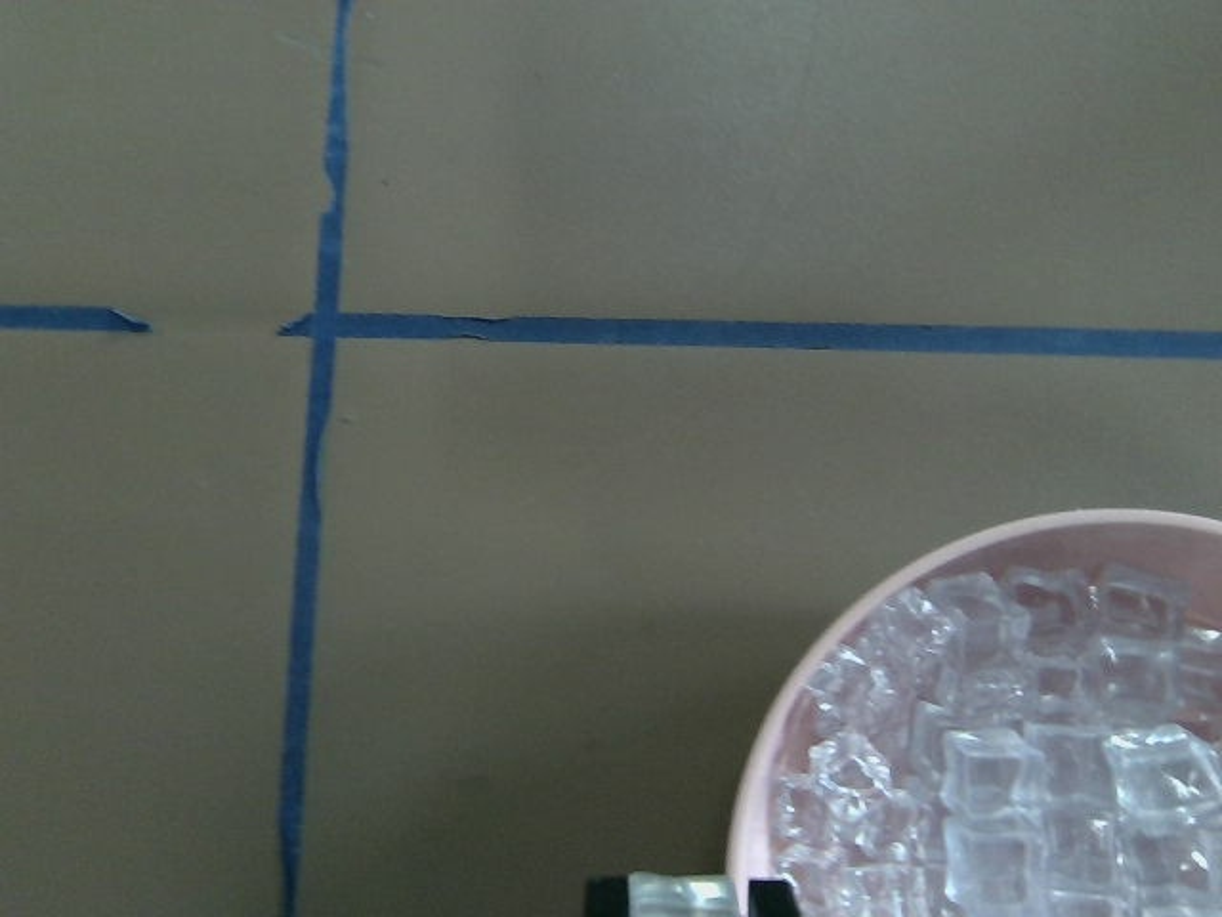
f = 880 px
> Can I get the width of the ice at (995,772)? (in m)
0.027
> Give me the range from the camera to the ice at (995,772). (in m)
0.263
